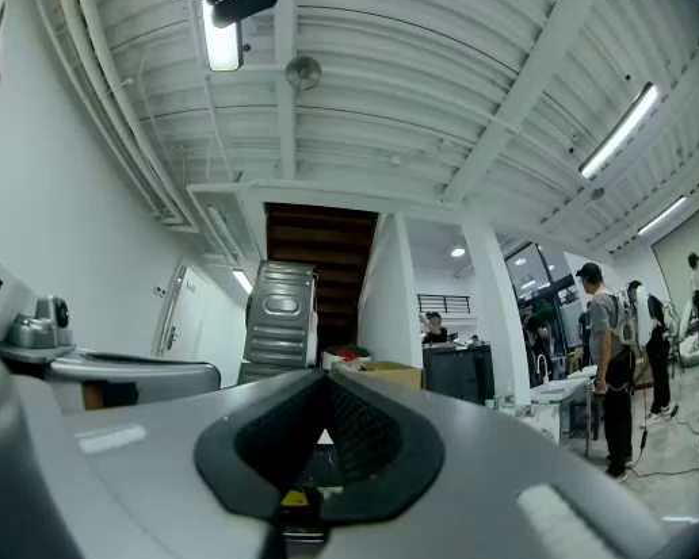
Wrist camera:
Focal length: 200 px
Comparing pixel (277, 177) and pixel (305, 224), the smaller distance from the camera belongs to pixel (277, 177).
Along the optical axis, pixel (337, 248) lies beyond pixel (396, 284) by 0.51m.
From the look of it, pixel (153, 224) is 1.69m from the camera.
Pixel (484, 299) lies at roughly 1.83m from the camera.
